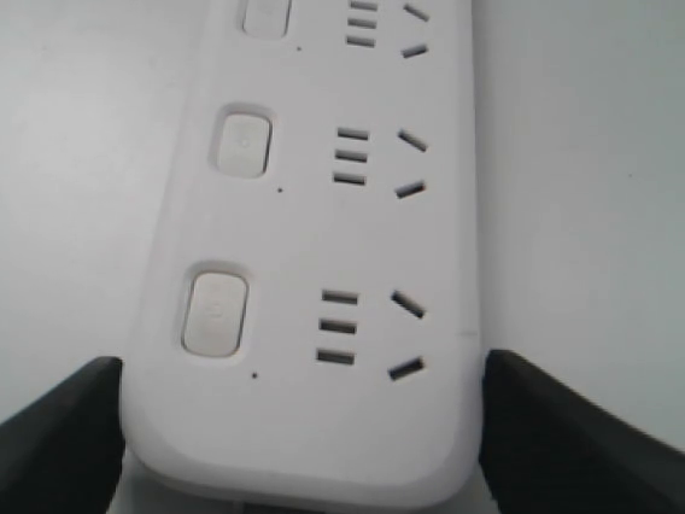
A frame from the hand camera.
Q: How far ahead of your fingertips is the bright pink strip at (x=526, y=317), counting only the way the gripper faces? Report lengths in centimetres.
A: This image doesn't seem to have a bright pink strip in it.
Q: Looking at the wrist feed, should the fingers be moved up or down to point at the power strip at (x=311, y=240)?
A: Up
